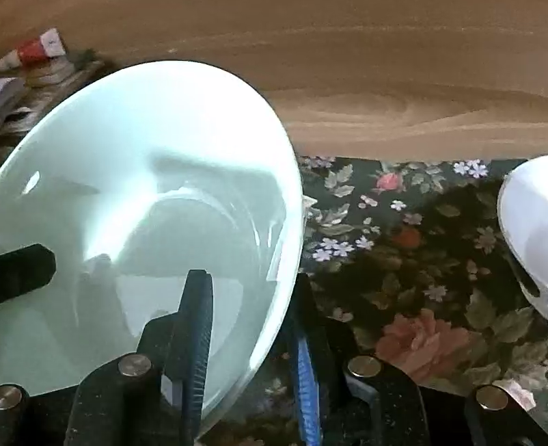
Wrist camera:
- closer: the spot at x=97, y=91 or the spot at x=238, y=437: The spot at x=97, y=91.
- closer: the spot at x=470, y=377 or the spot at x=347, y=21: The spot at x=470, y=377.
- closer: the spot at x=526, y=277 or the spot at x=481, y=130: The spot at x=526, y=277.
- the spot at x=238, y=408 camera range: 23.4 cm.
